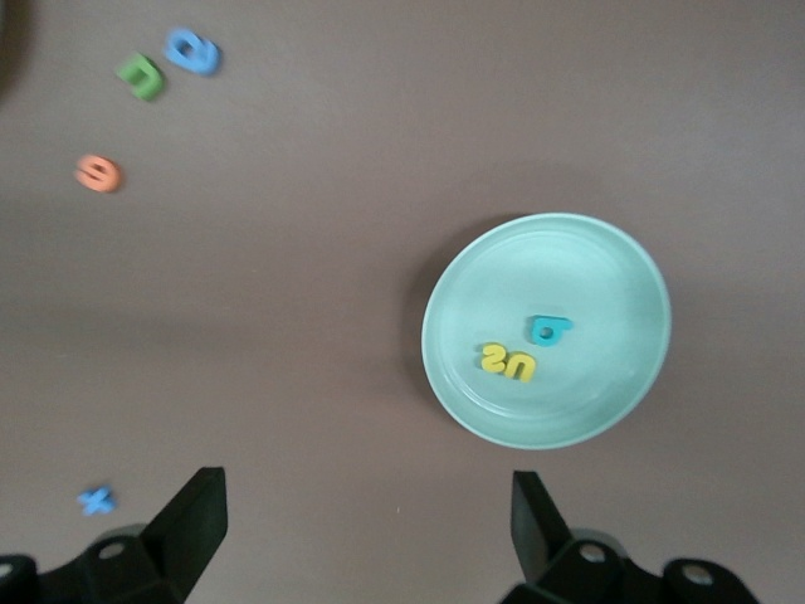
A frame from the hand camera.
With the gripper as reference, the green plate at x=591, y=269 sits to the right.
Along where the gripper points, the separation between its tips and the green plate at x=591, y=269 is 23.4 cm.
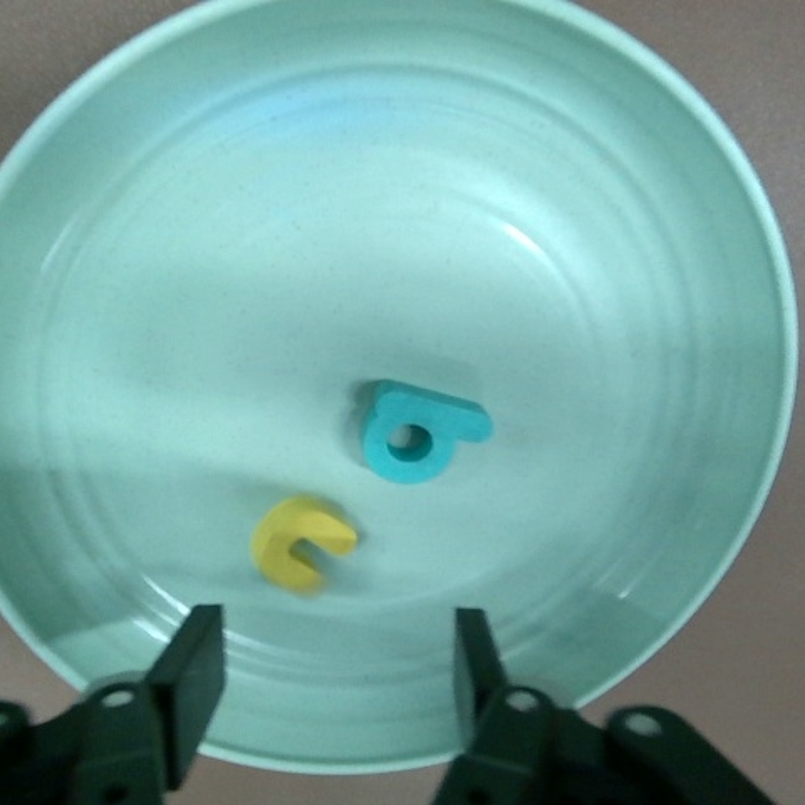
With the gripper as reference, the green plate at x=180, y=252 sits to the left.
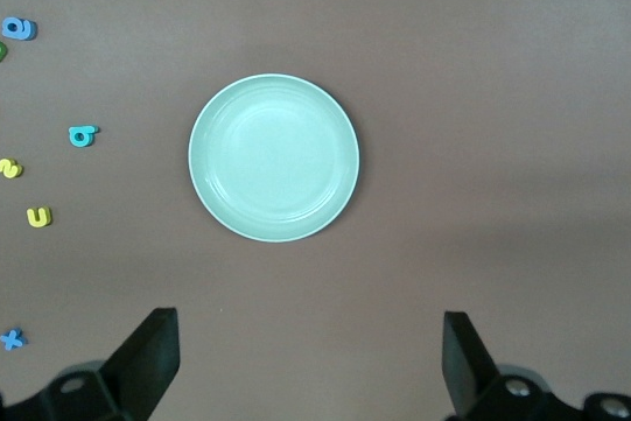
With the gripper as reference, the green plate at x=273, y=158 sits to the left.
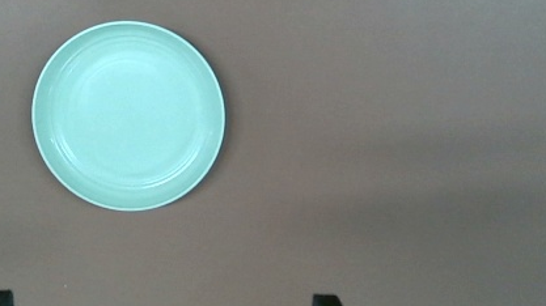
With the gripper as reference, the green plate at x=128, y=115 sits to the left.
